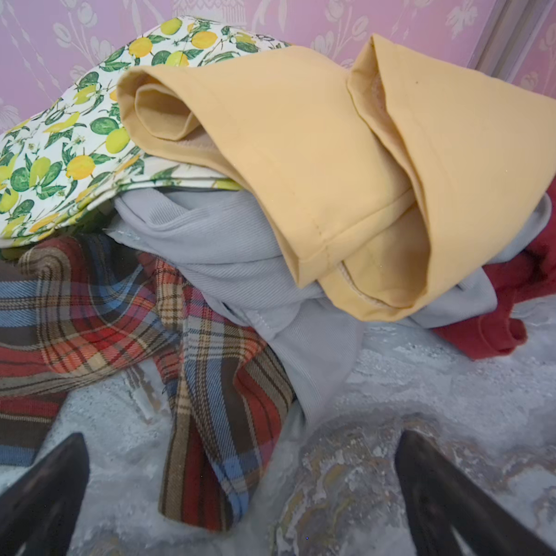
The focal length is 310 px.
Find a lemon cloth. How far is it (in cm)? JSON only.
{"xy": [395, 161], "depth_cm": 13.1}
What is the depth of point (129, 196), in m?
0.155
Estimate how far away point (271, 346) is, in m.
0.167
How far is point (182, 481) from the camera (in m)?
0.139
